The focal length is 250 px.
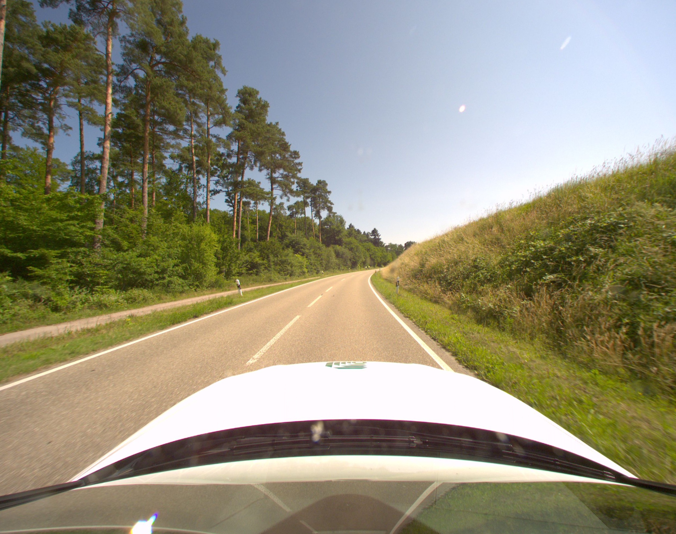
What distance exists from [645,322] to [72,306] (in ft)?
62.6

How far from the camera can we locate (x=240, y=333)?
5.93 m

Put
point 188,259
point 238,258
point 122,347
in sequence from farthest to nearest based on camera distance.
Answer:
point 238,258
point 188,259
point 122,347

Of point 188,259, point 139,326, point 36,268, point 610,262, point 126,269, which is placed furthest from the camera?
point 188,259

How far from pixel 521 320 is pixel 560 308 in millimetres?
717

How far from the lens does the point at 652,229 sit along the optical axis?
213 inches

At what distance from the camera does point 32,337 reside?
24.8 feet

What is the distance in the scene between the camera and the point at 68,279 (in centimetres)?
1173

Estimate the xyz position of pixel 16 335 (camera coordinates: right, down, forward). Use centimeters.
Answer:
(-1053, 221, 816)

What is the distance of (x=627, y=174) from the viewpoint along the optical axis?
25.3ft

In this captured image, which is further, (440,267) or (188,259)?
(188,259)

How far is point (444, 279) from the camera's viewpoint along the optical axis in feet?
39.2

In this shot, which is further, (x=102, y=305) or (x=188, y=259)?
(x=188, y=259)

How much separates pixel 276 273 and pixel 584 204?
3844 centimetres

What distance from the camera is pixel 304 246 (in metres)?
57.8

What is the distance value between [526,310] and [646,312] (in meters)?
2.06

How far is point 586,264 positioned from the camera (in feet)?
18.2

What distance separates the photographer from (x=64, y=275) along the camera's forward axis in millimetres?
11631

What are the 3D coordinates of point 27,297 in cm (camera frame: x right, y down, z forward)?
(-1335, 134, 1073)

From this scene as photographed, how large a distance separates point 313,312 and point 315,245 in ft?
174

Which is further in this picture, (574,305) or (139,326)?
(139,326)

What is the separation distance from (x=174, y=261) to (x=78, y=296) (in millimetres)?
7634

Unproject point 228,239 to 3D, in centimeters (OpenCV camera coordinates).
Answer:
(-1383, -313, 3069)
